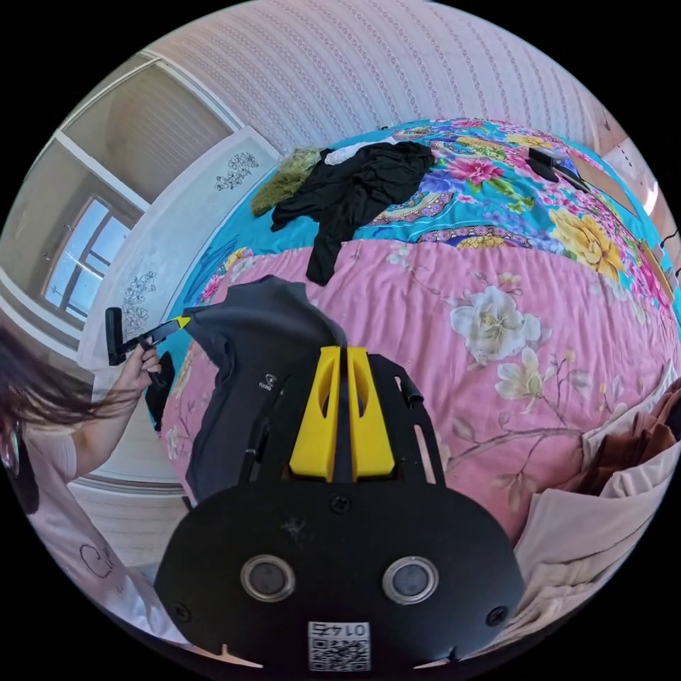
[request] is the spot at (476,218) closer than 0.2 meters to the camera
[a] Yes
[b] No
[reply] b
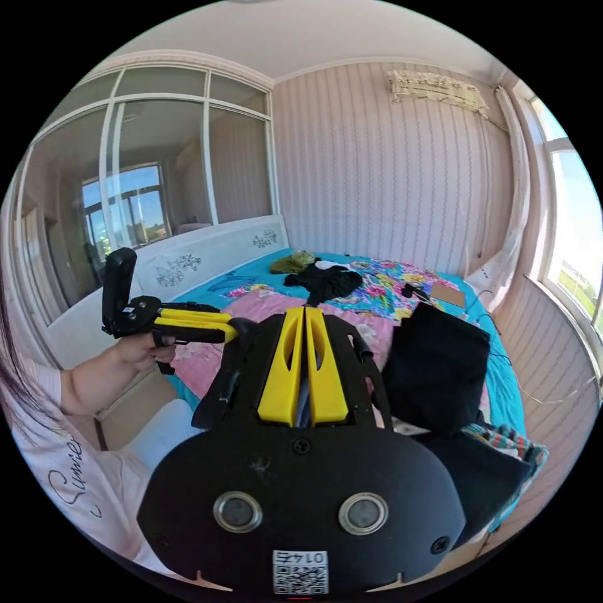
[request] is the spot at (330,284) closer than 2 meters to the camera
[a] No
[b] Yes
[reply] b
